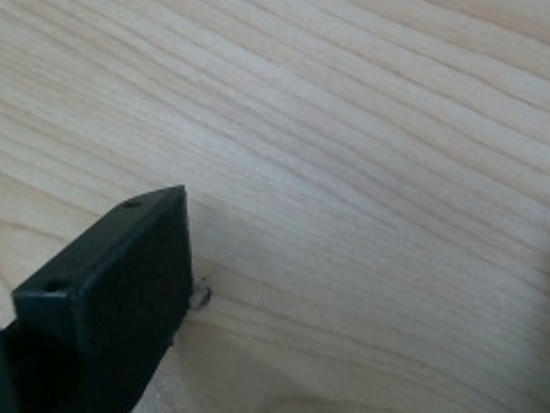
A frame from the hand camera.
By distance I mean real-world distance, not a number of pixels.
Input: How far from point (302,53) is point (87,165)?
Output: 2.4 in
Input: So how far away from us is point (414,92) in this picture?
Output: 4.8 in
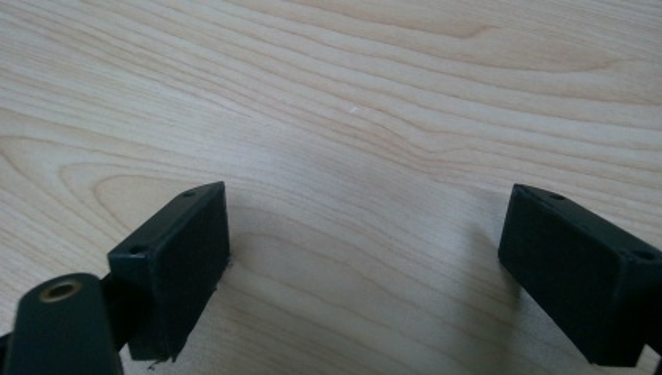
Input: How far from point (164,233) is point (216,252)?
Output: 0.8 in
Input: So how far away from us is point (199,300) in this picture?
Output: 3.0 in
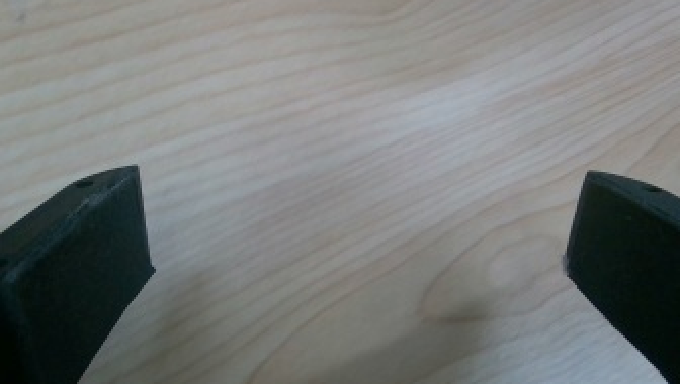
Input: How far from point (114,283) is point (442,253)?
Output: 3.2 in
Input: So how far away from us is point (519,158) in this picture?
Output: 5.4 in
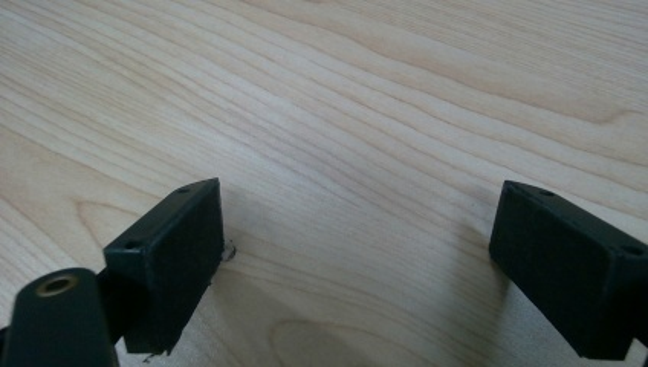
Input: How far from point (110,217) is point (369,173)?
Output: 3.4 in
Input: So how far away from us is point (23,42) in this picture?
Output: 5.7 in
